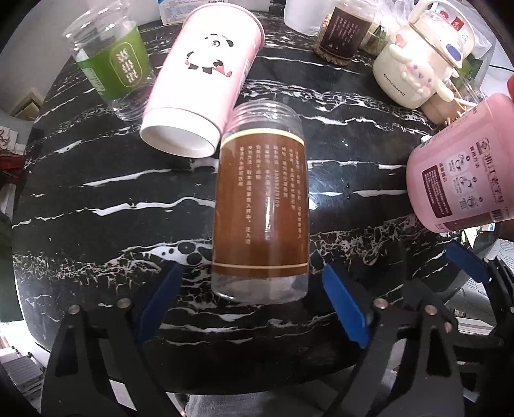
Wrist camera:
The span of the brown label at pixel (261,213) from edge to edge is 2.0 inches.
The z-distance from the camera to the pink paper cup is 4.3 inches.
